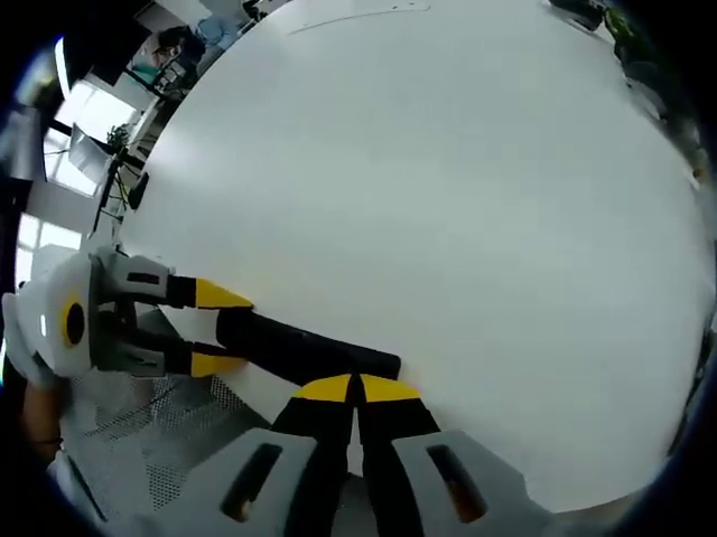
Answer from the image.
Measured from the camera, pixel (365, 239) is six inches away.
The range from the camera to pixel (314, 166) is seven inches.
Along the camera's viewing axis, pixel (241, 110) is ten inches out.
